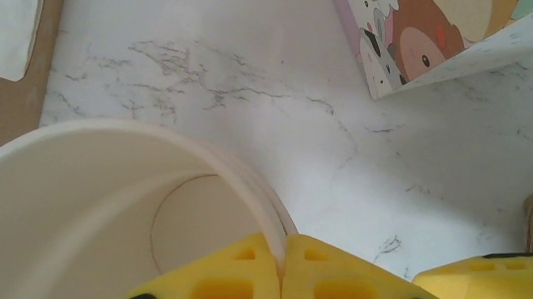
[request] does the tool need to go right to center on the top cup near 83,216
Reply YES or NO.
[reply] NO
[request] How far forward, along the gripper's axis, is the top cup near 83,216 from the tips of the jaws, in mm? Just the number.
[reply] 29
